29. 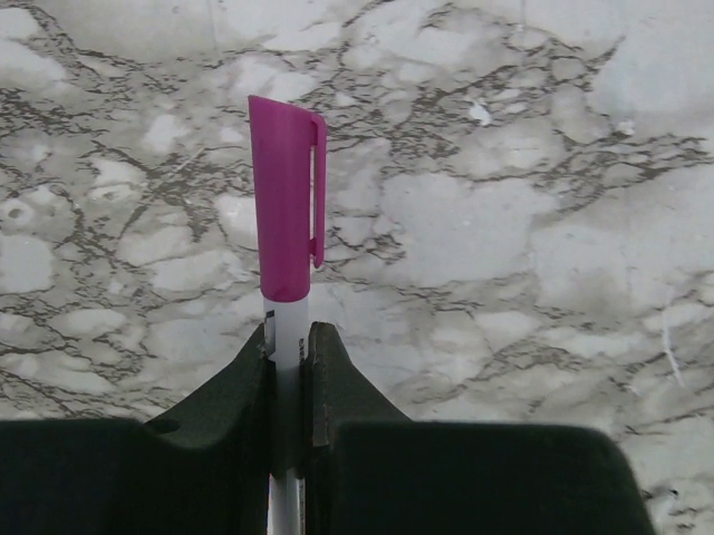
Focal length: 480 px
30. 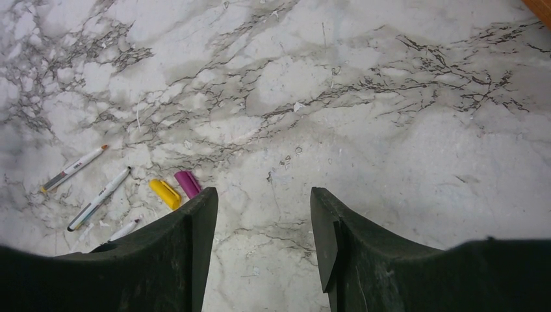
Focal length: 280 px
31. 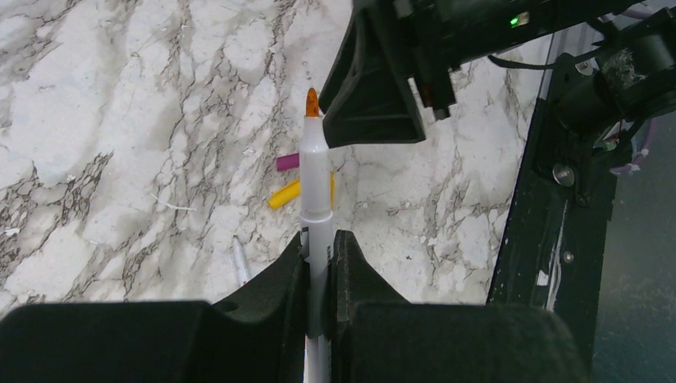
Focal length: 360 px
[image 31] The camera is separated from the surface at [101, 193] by 298 mm.
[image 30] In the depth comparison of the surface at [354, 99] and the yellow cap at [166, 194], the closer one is the surface at [354, 99].
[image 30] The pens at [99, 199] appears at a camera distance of 328 mm.
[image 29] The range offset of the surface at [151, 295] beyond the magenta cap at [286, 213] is 73 mm.
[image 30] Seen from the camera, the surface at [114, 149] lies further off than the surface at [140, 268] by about 272 mm.
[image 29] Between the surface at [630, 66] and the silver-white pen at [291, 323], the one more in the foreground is the silver-white pen at [291, 323].
